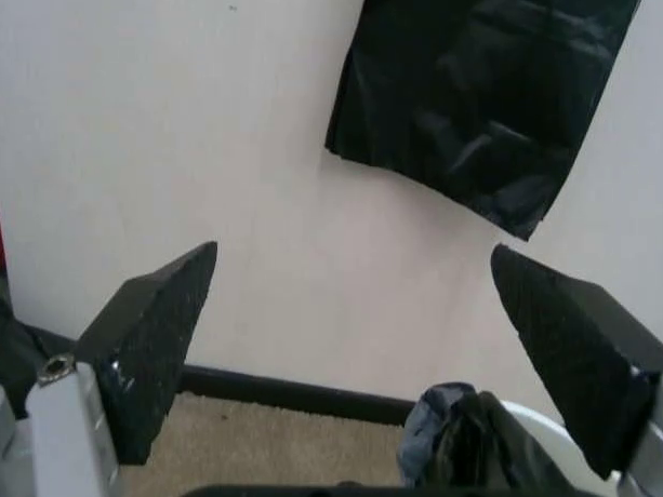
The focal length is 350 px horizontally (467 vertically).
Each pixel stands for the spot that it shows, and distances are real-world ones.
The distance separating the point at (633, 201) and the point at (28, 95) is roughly 876mm.
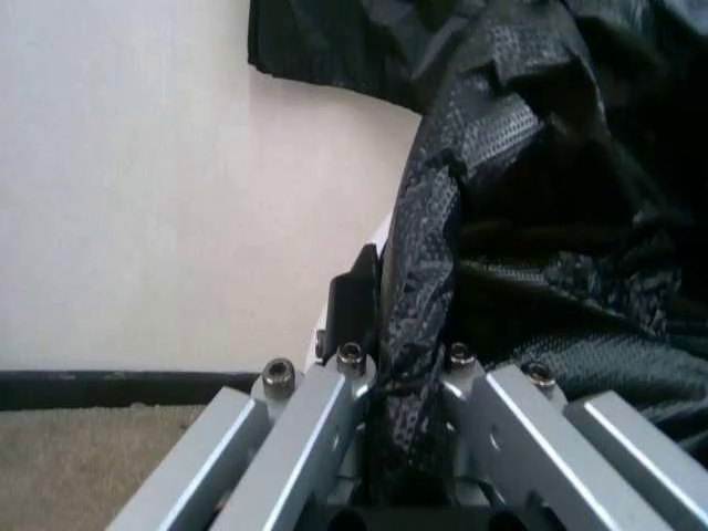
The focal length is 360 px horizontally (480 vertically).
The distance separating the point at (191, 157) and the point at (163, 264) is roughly 120mm.
